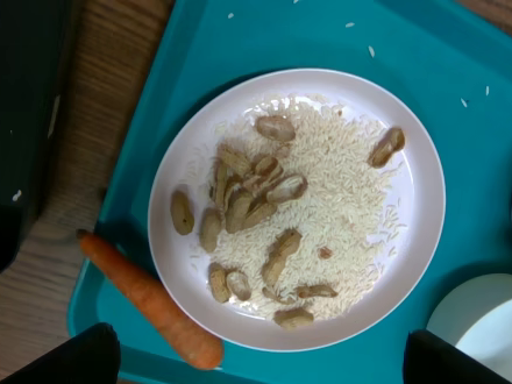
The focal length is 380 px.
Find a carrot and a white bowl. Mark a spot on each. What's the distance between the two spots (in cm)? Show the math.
Carrot: pixel (196, 343), depth ≈ 24.3 cm
White bowl: pixel (247, 331), depth ≈ 26.1 cm
Gap in the image plane ≈ 3.2 cm
Depth gap = 26.1 − 24.3 = 1.8 cm
Straight-line distance = √(gap in the image plane² + depth gap²) = √(3.2² + 1.8²) = 3.7 cm
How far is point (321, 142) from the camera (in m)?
0.229
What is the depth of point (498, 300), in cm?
24.4
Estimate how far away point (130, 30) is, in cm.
20.6
